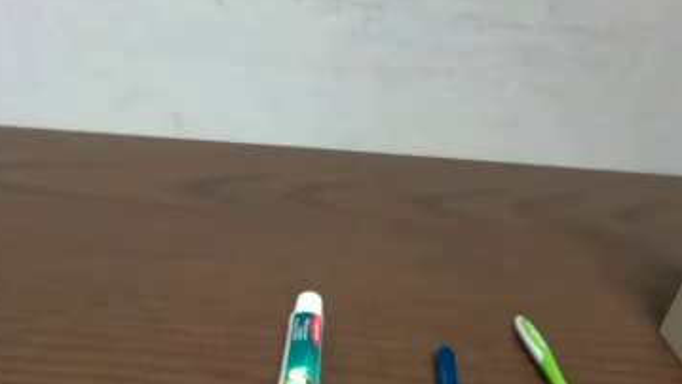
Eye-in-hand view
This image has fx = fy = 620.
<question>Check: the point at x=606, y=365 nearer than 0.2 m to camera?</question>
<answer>No</answer>
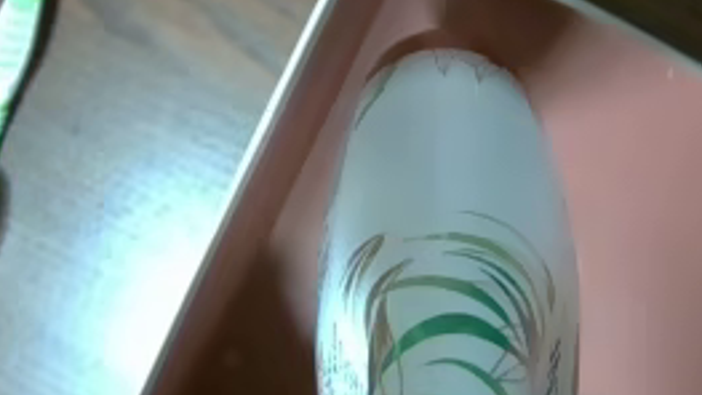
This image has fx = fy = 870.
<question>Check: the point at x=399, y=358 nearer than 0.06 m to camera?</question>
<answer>No</answer>
